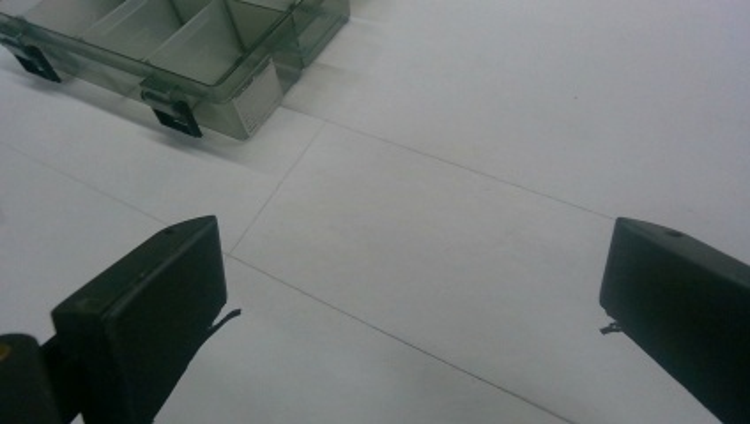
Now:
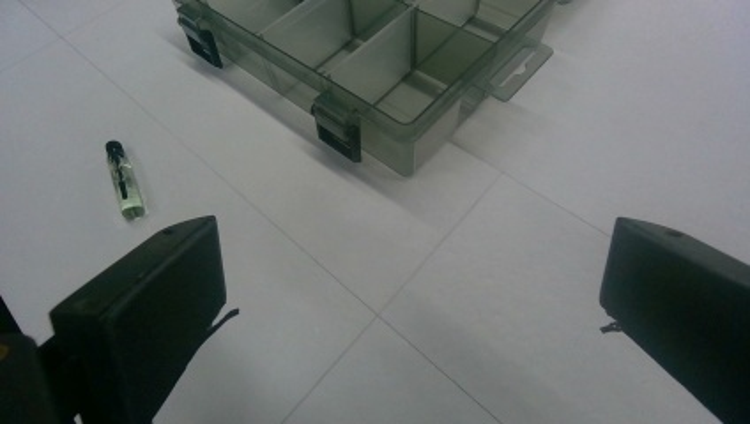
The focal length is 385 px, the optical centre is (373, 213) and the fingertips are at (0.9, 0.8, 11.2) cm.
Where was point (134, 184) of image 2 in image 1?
out of view
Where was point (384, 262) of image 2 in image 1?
[231, 212]
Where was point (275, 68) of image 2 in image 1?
[106, 68]
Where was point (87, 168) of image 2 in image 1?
out of view
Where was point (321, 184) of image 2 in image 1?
[168, 163]
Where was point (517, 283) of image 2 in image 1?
[345, 202]
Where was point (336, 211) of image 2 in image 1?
[185, 181]
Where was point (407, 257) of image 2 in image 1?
[251, 203]
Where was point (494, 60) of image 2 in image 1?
[296, 30]
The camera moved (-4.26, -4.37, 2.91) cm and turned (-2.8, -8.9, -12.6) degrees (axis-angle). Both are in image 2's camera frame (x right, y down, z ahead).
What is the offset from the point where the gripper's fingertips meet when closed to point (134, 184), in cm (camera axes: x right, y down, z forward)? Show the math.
In image 1: out of view, so can't triangulate
Estimated depth ≈ 19.7 cm
Right of the camera = (x - centre x) × depth / focal length = (134 - 373) × 19.7 / 385 = -12.2 cm
Down from the camera = (y - centre y) × depth / focal length = (184 - 213) × 19.7 / 385 = -1.5 cm
From the fingertips = (right, down, depth) - fingertips = (-12.2, -1.5, 19.7) - (0.9, 0.8, 11.2) = (-13.1, -2.3, 8.5) cm
Between the fingers? no
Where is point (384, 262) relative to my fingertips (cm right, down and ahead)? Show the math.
In image 1: (231, 212)
Lens distortion: small
With the camera's turn undone = (231, 212) rotated by (2.8, 8.9, 12.6) degrees = (300, 170)
Disparity in y = 170 - 262 = -92 px
Pixels from centre = 170 - 213 = -43 px
Depth = (focal length × move down - pixels from centre × move ahead) / disparity = (385 × (-4.37) - (-43) × 2.91) / (-92) = (-1682.45 - (-125.13)) / (-92) = -1557.32 / (-92) = 16.9 cm
Right of the camera = (x - centre x) × depth / focal length = (384 - 373) × 16.9 / 385 = 0.5 cm
Down from the camera = (y - centre y) × depth / focal length = (262 - 213) × 16.9 / 385 = 2.2 cm
From the fingertips = (right, down, depth) - fingertips = (0.5, 2.2, 16.9) - (0.9, 0.8, 11.2) = (-0.4, 1.4, 5.7) cm
Between the fingers? no
